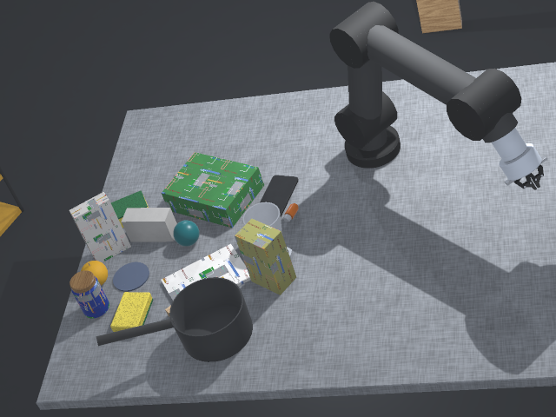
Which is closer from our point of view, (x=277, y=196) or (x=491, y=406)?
(x=277, y=196)

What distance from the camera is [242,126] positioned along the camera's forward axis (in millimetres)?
3118

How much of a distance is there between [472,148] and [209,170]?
660mm

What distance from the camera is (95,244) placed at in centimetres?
282.3

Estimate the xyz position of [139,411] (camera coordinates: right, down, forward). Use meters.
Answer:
(-0.403, 0.590, 3.338)

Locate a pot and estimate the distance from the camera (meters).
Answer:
[201, 318], 2.648 meters

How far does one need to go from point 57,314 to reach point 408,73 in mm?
1688

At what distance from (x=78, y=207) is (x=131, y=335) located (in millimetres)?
409

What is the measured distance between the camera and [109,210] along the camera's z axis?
2.787 meters

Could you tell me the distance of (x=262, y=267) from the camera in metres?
2.605

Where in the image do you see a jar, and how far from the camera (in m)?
(89, 294), 2.674 m

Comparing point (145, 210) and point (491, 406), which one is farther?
point (491, 406)

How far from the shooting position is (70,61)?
4724mm

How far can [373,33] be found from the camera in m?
2.554

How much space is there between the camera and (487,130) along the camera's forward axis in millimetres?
2367

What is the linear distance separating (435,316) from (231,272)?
51.4 cm

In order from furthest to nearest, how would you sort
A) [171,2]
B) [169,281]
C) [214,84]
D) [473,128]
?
1. [171,2]
2. [214,84]
3. [169,281]
4. [473,128]

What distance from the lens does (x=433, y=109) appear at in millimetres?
2981

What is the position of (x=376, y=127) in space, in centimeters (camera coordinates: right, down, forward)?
(24.1, -19.9, 280.8)
